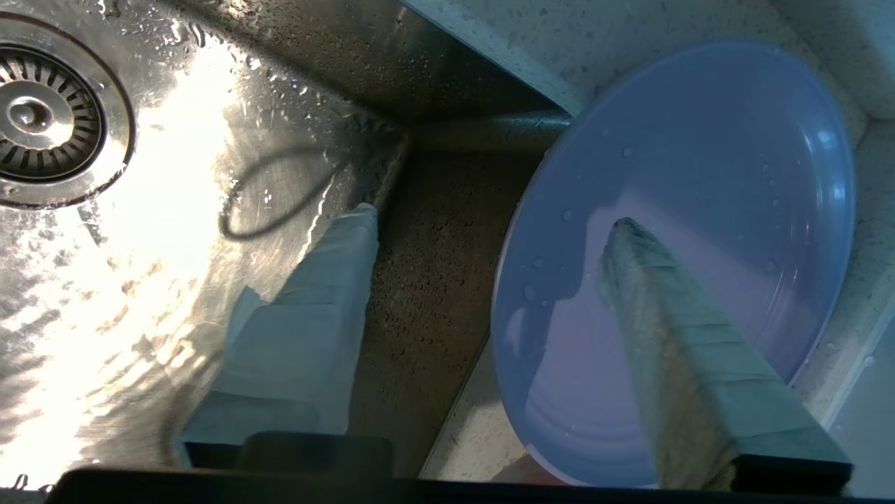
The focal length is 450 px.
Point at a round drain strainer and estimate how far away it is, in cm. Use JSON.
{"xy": [66, 123], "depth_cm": 30.9}
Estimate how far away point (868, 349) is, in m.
0.23
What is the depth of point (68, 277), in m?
0.33
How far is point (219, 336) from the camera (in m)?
0.38
